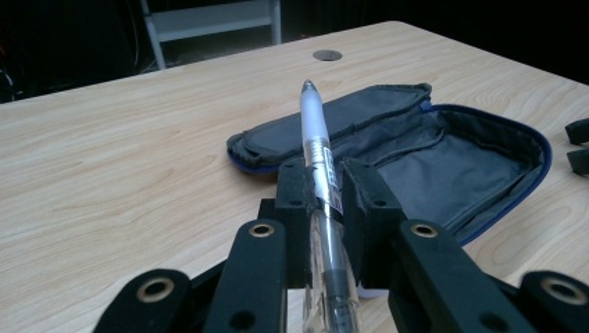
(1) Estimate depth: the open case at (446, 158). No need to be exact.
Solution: I'd estimate 29 centimetres.
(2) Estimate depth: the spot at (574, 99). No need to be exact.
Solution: I'd estimate 40 centimetres.
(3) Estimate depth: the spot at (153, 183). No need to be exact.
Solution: I'd estimate 28 centimetres.
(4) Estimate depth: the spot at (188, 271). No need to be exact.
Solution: I'd estimate 21 centimetres.
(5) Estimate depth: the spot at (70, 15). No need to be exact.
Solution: I'd estimate 114 centimetres.
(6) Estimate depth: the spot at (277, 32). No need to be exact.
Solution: I'd estimate 184 centimetres.
